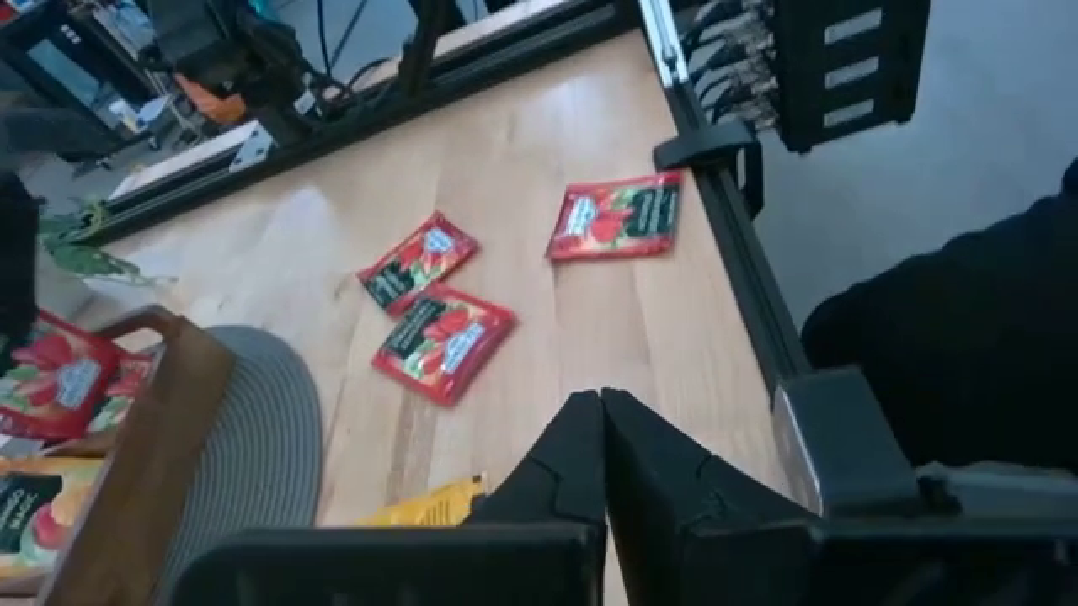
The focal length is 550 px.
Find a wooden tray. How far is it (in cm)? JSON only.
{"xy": [110, 561], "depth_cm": 27.2}
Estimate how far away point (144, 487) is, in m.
0.30
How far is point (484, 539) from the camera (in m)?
0.03
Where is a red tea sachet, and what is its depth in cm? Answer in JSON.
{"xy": [619, 212], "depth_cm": 32.3}
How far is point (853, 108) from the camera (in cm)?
51.6
